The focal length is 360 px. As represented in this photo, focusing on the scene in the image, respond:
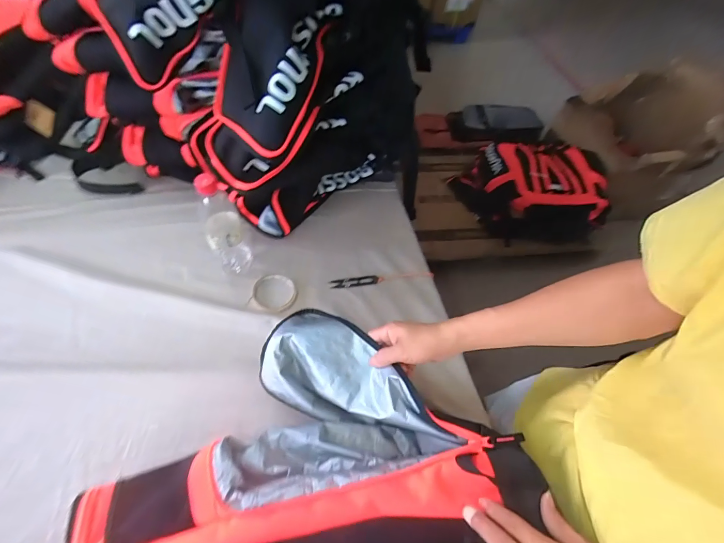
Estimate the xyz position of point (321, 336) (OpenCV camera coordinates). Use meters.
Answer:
(-0.063, 0.101, 0.550)

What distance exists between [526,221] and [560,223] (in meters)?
0.15

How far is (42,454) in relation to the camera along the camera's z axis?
507 mm

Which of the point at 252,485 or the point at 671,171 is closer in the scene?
the point at 252,485

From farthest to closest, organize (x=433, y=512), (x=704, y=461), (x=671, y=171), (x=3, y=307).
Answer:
(x=671, y=171)
(x=3, y=307)
(x=433, y=512)
(x=704, y=461)

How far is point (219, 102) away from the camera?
0.56 meters

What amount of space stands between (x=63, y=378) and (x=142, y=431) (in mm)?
160

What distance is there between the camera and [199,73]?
2.031ft

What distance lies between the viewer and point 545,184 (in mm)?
1553

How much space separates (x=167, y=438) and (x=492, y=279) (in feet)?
4.43

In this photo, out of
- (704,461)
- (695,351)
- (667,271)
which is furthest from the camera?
(667,271)

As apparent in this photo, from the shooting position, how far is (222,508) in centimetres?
43.9

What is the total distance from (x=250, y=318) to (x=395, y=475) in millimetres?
357

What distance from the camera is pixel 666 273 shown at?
0.34 metres

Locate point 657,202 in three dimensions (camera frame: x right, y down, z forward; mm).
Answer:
(1382, -319, 1741)

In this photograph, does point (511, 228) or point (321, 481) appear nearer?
point (321, 481)

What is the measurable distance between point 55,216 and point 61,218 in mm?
17

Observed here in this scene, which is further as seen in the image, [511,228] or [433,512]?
[511,228]

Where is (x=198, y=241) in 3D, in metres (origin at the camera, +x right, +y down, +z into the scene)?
(-0.340, -0.061, 0.736)

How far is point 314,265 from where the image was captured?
73.5 centimetres

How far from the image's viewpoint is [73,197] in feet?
2.54

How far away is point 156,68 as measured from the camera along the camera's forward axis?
0.56m

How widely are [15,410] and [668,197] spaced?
2385 millimetres
